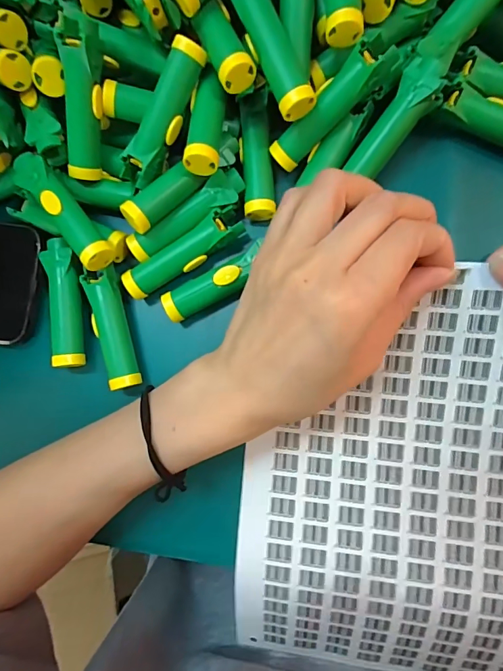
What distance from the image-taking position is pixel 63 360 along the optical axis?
0.247 metres

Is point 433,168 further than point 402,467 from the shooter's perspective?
Yes

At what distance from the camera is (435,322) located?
217mm

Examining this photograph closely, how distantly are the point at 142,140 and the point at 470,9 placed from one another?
0.187 m

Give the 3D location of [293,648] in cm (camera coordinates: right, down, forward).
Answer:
(2.7, 20.1, 26.0)

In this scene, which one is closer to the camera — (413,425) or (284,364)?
(284,364)

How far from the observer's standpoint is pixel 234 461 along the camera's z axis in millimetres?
243

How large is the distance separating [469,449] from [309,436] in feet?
0.288

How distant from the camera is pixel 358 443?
236mm

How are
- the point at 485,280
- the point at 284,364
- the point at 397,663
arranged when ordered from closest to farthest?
the point at 284,364, the point at 485,280, the point at 397,663

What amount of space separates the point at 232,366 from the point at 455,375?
0.405ft

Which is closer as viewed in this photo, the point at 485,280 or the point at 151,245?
the point at 485,280

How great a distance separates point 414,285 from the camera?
0.193 m

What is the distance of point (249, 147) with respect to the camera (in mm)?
246

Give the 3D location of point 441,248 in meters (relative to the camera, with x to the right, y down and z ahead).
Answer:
(0.087, -0.040, 0.184)

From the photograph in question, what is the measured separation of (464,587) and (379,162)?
0.795 feet

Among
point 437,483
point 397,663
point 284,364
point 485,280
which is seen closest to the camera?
point 284,364

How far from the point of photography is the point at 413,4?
219 millimetres

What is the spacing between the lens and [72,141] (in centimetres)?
23.7

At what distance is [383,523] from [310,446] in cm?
5.9

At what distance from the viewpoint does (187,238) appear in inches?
9.68

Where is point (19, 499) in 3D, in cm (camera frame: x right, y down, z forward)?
(-11.8, 8.4, 20.6)

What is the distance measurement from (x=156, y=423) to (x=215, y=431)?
0.099 ft
